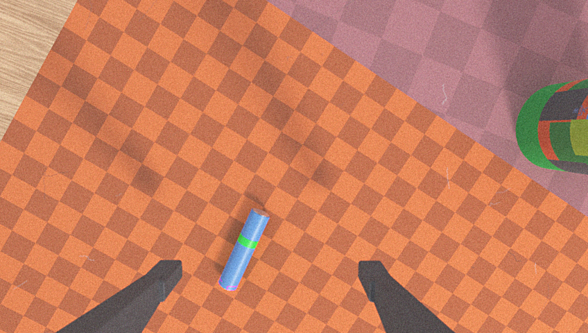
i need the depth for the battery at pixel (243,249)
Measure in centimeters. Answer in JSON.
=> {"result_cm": 16.2}
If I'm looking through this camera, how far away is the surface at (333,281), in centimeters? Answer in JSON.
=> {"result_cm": 17.7}
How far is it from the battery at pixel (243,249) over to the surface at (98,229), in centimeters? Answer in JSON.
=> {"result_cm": 7.9}
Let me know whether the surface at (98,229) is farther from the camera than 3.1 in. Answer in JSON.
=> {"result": true}
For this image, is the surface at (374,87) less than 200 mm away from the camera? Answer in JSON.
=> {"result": true}
